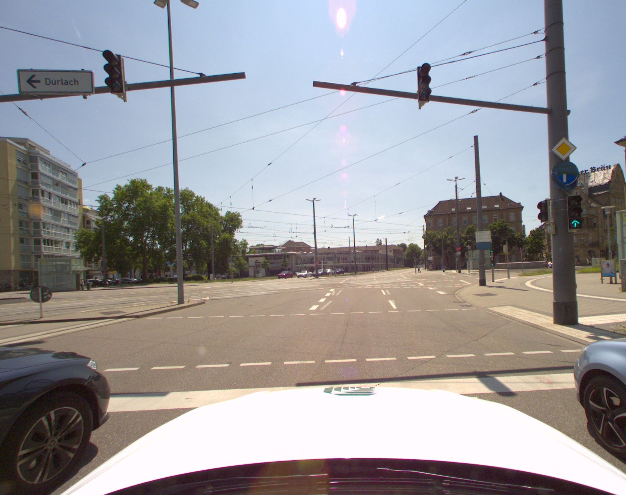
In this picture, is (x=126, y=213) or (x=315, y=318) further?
(x=126, y=213)

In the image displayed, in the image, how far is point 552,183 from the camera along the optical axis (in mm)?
7484

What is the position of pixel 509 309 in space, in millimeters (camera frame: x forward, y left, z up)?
(9980, -6736, -2093)

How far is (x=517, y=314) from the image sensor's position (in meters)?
9.02

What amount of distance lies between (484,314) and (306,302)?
8124 millimetres

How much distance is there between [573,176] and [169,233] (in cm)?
6447

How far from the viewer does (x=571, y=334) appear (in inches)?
242

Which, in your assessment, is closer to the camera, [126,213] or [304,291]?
[304,291]

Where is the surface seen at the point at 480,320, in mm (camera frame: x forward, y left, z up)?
(8372, -4768, -2058)

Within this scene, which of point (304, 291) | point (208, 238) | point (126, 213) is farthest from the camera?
point (208, 238)

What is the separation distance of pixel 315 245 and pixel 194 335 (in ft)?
158

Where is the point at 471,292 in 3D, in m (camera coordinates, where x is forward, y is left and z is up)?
(16.65, -8.92, -2.49)

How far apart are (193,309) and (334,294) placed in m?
8.18

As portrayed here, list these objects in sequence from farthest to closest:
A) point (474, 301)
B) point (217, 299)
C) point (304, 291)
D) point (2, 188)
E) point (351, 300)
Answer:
point (2, 188), point (304, 291), point (217, 299), point (351, 300), point (474, 301)

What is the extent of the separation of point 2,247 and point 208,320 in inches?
2365

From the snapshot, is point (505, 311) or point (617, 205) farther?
point (617, 205)

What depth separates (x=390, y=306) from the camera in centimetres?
1237

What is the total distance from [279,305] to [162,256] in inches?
2403

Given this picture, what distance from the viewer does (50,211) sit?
6049cm

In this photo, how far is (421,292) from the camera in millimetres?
18026

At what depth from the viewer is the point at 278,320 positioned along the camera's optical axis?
9917 millimetres

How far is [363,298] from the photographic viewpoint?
1575 cm

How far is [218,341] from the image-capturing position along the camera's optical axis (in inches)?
274
